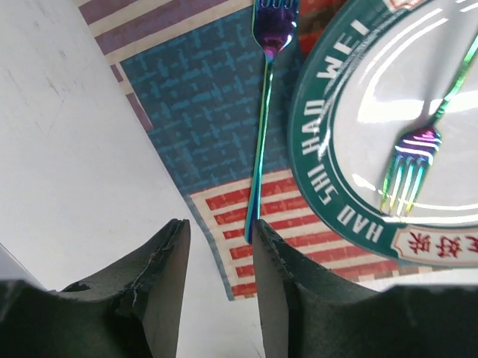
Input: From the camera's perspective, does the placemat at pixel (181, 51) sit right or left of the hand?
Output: Left
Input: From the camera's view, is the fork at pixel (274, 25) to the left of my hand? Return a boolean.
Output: False
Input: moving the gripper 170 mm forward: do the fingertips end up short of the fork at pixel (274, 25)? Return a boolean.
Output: False
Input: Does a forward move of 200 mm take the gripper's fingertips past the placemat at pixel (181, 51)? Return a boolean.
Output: True
